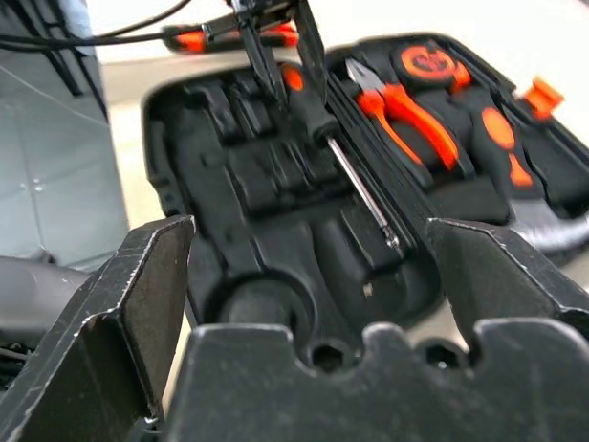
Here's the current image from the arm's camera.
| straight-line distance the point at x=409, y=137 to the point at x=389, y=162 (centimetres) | 4.0 |
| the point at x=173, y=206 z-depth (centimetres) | 23.4 |
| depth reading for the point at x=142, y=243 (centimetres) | 7.2 |
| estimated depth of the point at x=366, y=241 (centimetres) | 23.6 |
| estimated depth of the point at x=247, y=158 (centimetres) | 26.5 |
